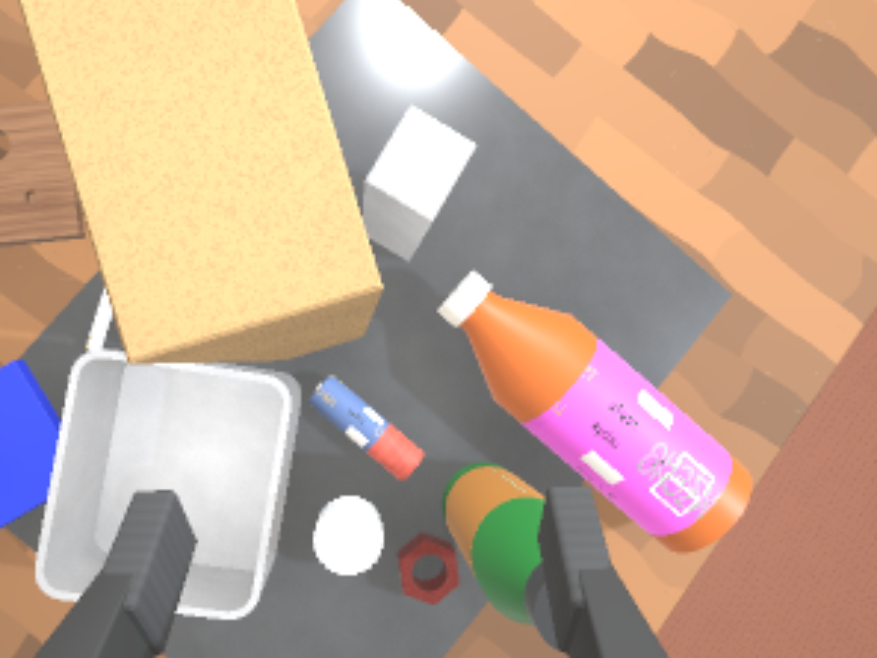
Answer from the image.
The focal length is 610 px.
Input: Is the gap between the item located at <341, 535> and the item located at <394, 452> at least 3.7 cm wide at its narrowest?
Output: No
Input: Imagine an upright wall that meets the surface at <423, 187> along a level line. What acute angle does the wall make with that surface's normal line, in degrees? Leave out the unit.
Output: 0
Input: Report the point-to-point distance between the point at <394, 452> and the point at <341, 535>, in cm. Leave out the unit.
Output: 5.3
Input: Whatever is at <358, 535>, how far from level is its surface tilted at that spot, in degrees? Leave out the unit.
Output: 0
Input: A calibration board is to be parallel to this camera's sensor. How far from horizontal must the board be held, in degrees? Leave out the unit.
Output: 8
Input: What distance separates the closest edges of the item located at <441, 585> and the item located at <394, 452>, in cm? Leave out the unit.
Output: 3.5
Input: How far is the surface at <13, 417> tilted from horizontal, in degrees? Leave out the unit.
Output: 0
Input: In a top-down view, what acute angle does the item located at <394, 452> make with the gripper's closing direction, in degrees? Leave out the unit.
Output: 41
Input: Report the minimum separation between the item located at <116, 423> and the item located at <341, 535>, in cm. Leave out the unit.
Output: 2.0
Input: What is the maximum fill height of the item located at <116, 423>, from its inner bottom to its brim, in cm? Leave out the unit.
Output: 5.6
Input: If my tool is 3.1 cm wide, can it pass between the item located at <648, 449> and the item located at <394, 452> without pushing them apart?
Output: Yes
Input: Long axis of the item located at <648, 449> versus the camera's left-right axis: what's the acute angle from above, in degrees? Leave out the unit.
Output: 40
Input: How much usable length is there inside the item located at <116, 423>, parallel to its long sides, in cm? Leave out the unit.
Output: 11.0
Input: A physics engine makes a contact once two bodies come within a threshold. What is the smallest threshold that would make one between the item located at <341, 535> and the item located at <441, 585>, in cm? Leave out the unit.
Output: 1.2
